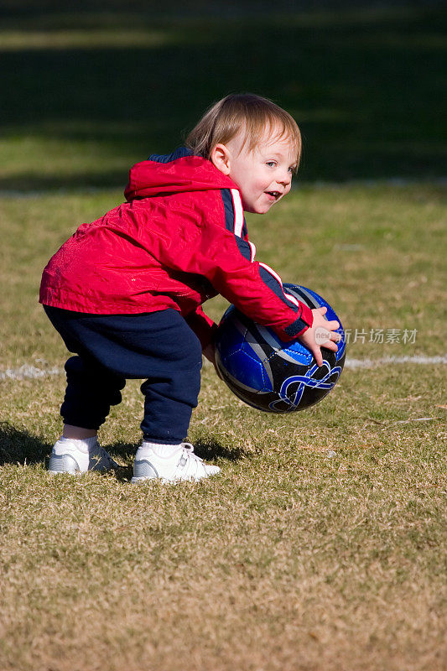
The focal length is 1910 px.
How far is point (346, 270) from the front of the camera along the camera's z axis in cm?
1427

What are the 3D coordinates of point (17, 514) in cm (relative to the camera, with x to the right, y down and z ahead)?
(-72, 62, 661)

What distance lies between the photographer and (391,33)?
50.0 metres

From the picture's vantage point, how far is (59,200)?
1936cm

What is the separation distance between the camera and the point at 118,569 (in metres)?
5.80

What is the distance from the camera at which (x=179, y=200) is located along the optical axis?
6.82m

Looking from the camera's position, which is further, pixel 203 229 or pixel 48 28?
pixel 48 28

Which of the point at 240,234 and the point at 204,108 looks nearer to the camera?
the point at 240,234

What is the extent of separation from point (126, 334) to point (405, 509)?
1.18 m

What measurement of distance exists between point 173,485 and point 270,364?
0.62 meters

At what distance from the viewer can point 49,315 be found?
7055 millimetres

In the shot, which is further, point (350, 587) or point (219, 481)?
point (219, 481)

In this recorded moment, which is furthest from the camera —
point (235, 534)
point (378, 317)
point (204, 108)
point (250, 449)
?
point (204, 108)

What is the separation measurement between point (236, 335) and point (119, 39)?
44.1 m

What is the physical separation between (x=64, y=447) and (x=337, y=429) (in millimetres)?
1481

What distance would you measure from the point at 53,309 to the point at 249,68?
33.7 meters

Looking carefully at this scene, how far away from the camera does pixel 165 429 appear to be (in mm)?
7020

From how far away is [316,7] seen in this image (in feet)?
214

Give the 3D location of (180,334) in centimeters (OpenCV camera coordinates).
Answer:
(-16, 0, 697)

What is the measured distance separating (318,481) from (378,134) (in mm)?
20439

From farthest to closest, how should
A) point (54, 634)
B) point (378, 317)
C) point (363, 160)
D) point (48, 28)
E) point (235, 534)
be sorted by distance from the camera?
point (48, 28) → point (363, 160) → point (378, 317) → point (235, 534) → point (54, 634)

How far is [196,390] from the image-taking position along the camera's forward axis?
7090 millimetres

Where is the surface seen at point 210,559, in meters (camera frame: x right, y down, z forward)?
(-0.04, 0.69, 5.89)
